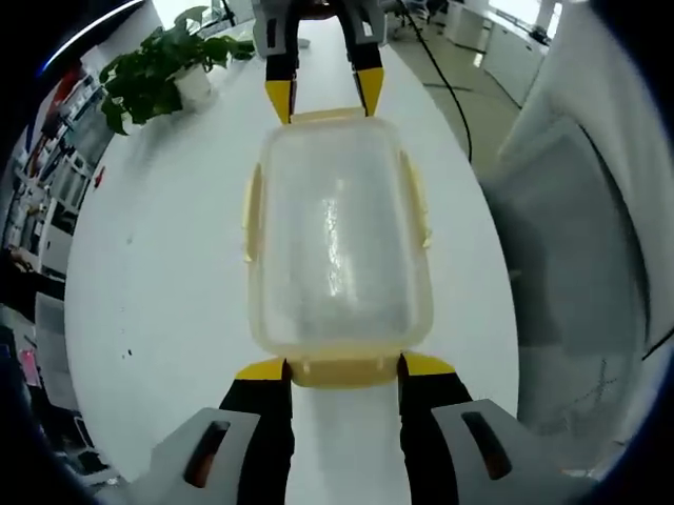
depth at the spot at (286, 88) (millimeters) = 137
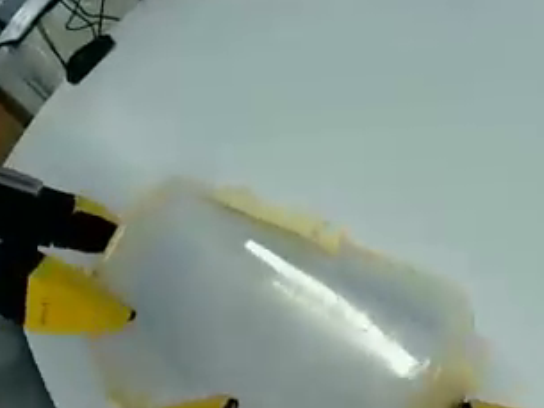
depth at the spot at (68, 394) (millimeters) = 262
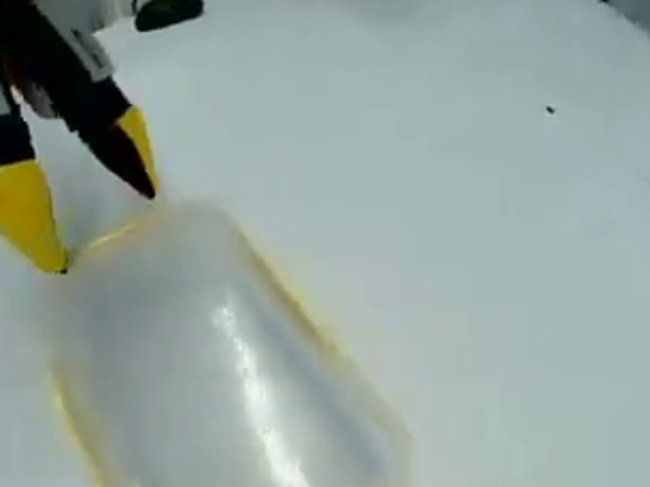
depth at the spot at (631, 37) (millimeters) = 610
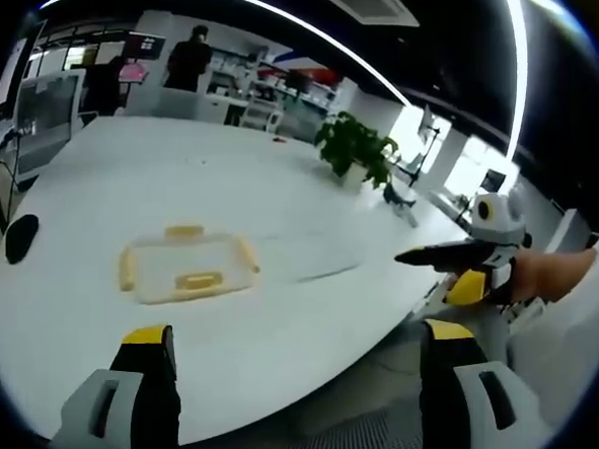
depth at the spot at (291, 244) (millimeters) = 414
